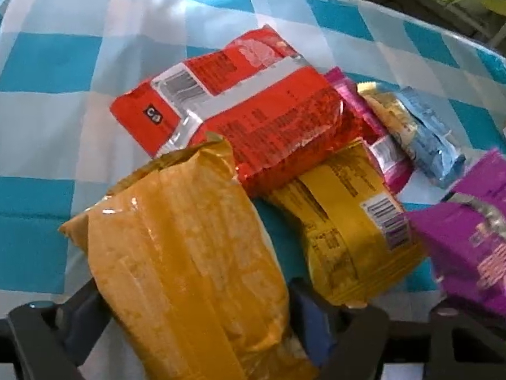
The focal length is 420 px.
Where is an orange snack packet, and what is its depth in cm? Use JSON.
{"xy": [188, 257], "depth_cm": 12.2}
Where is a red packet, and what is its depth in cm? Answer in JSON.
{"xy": [251, 110], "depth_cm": 18.9}
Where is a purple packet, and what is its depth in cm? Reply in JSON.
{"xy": [493, 240], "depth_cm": 13.0}
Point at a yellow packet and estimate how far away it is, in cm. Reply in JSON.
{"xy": [351, 223], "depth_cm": 17.9}
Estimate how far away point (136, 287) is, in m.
0.121
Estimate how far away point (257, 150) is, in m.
0.180
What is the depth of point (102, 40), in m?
0.249
